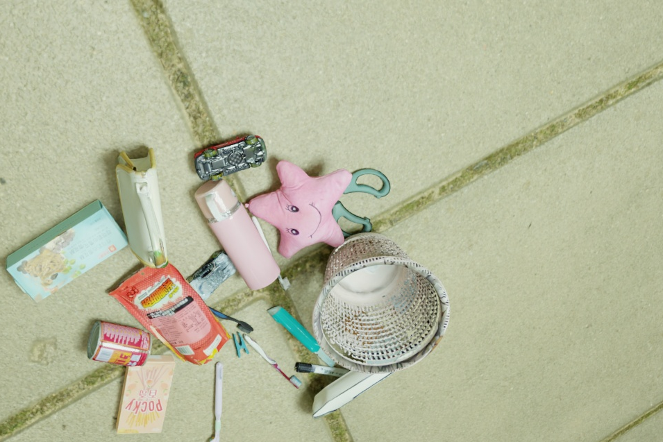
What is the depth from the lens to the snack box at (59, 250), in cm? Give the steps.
Edges: (16, 284), (115, 220)
True size parallel to the image plane ≈ 18.4 cm
Size in pixels = √((115 − 16)² + (284 − 220)²) = 118 px
Focal length ≈ 640 px
Distance = focal length × true size / size in pixels = 640 × 18.4 / 118 = 99.8 cm
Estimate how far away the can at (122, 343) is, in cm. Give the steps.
Edges: (88, 338), (149, 350)
True size parallel to the image plane ≈ 10.6 cm
Size in pixels = √((149 − 88)² + (350 − 338)²) = 62 px
Distance = focal length × true size / size in pixels = 640 × 10.6 / 62 = 109.4 cm
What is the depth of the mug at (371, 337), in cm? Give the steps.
Edges: (352, 342), (401, 342)
True size parallel to the image plane ≈ 9.6 cm
Size in pixels = 401 − 352 = 49 px
Distance = focal length × true size / size in pixels = 640 × 9.6 / 49 = 125.4 cm
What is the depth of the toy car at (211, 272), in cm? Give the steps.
Edges: (195, 290), (229, 258)
True size parallel to the image plane ≈ 8.2 cm
Size in pixels = √((229 − 195)² + (290 − 258)²) = 47 px
Distance = focal length × true size / size in pixels = 640 × 8.2 / 47 = 111.7 cm
